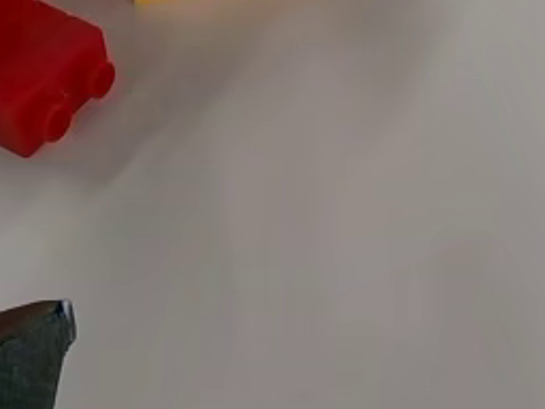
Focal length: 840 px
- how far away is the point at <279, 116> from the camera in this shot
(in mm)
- 197 millimetres
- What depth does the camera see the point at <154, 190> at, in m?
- 0.185 metres
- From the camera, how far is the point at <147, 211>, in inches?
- 7.2 inches
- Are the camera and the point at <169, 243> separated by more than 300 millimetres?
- No
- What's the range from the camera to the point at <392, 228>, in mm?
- 178 millimetres
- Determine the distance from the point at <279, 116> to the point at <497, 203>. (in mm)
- 53 millimetres
